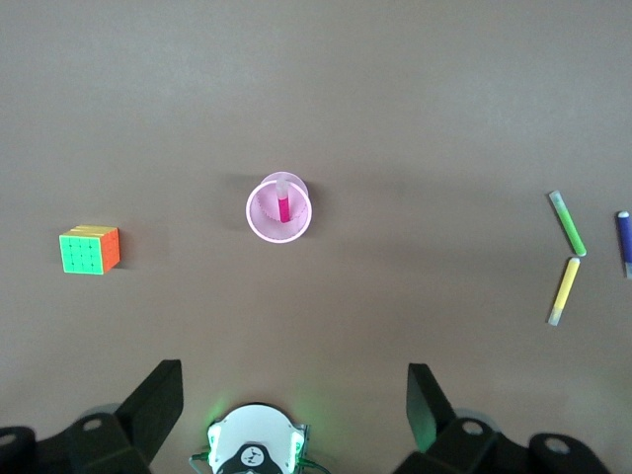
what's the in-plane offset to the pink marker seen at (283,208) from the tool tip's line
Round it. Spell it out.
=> left by four centimetres / up by seven centimetres
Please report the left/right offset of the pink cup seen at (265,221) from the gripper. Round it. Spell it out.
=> left by seven centimetres
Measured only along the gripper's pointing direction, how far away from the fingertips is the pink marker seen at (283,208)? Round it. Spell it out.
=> forty-two centimetres
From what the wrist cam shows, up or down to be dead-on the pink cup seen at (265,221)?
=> up
